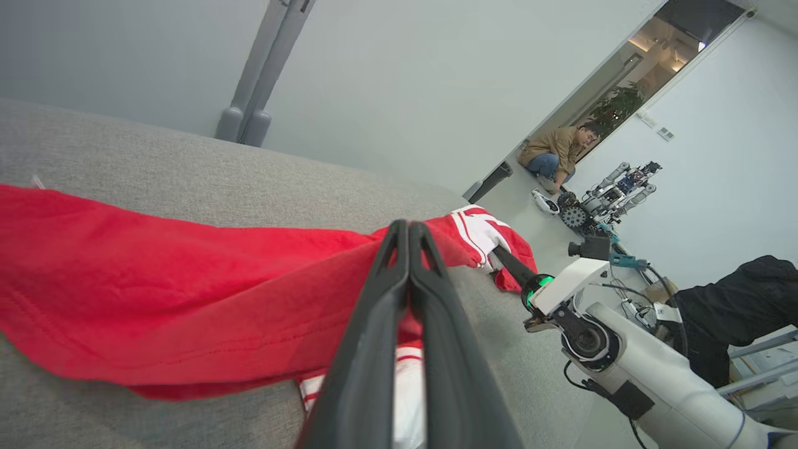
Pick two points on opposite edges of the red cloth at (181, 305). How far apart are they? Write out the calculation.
Real size ~ 12.2 cm
Edge pixels: (170, 399), (191, 222)
Size in pixels = sqrt((191 - 170)**2 + (399 - 222)**2) = 178 px
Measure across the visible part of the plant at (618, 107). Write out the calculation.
Real size ~ 33.4 cm
Edge pixels: (608, 94), (627, 117)
Size in pixels = sqrt((627 - 608)**2 + (117 - 94)**2) = 30 px
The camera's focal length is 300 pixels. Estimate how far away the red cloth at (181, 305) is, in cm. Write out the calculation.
Depth = focal length * real size / size in pixels = 300 * 12.2 / 178 = 20.6 cm
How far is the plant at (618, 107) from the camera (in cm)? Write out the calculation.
Depth = focal length * real size / size in pixels = 300 * 33.4 / 30 = 334.0 cm
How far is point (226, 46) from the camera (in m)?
0.51
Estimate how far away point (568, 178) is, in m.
3.46
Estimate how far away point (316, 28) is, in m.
0.57
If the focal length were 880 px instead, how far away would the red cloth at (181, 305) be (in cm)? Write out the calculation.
Depth = focal length * real size / size in pixels = 880 * 12.2 / 178 = 60.3 cm
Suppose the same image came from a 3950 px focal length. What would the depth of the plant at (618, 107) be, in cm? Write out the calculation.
Depth = focal length * real size / size in pixels = 3950 * 33.4 / 30 = 4397.7 cm
